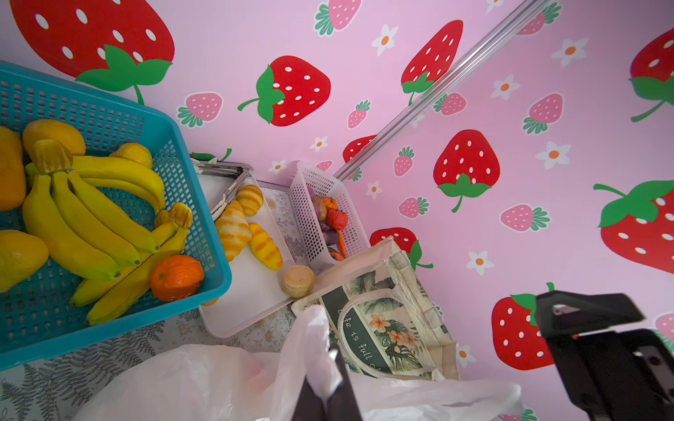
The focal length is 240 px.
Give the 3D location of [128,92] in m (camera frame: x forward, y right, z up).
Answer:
(0.408, -0.344, 0.209)

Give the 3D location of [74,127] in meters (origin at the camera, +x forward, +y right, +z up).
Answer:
(0.378, -0.406, 0.141)

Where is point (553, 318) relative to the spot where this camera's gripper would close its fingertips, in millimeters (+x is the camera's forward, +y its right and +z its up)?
(111, 198, -28)

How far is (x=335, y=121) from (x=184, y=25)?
1.341ft

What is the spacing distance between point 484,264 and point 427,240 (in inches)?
6.43

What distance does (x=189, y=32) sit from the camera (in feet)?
1.241

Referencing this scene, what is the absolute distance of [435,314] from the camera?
0.557 metres

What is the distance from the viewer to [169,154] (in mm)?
449

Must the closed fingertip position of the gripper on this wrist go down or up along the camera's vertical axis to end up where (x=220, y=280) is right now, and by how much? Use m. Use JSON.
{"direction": "down", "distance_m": 0.037}

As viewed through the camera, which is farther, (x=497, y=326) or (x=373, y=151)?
(x=373, y=151)

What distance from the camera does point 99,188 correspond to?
40.1cm

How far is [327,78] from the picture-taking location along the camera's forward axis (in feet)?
1.834

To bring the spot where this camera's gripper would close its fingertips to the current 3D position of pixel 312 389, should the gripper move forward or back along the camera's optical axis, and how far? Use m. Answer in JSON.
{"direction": "back", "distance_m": 0.025}

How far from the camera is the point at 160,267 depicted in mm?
354

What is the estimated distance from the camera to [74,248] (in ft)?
1.006

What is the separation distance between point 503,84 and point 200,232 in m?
0.830

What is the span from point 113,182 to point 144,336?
24.1 cm

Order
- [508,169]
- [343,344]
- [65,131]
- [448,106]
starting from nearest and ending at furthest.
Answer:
1. [65,131]
2. [343,344]
3. [508,169]
4. [448,106]

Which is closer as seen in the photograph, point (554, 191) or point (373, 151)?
point (554, 191)

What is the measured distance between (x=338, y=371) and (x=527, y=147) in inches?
30.54

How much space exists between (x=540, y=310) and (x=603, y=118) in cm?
63.2

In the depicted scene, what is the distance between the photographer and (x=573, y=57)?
56.5cm

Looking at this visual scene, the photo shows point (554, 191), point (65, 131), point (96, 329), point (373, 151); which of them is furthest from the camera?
point (373, 151)

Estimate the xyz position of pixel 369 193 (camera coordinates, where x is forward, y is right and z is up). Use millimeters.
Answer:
(880, 157, 93)

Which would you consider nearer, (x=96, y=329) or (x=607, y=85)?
(x=96, y=329)

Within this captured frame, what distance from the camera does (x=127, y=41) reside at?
354mm

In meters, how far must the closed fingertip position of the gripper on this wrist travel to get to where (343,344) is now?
0.452
